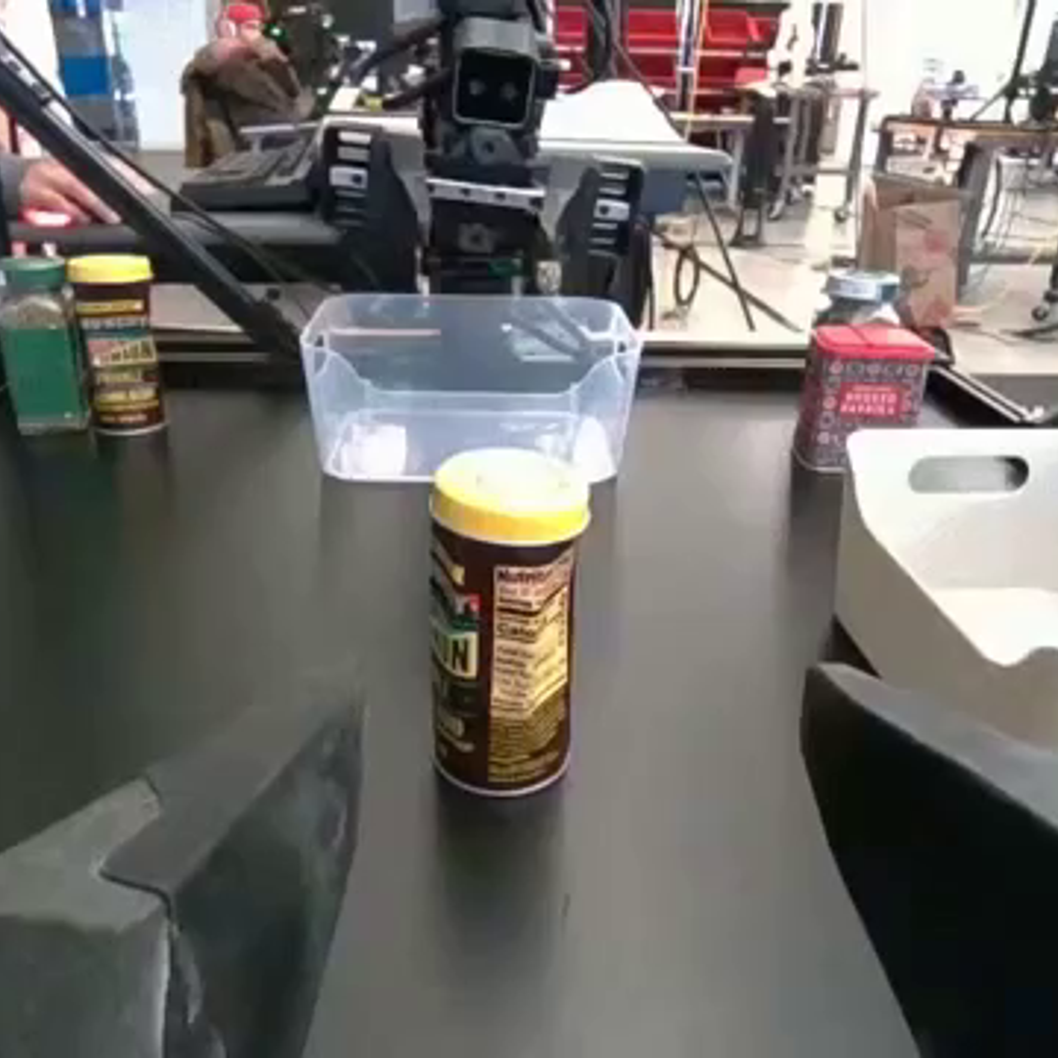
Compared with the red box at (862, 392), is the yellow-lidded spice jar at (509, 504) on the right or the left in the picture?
left
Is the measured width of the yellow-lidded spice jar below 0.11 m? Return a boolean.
true
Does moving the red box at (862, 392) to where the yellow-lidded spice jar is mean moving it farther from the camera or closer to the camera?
closer
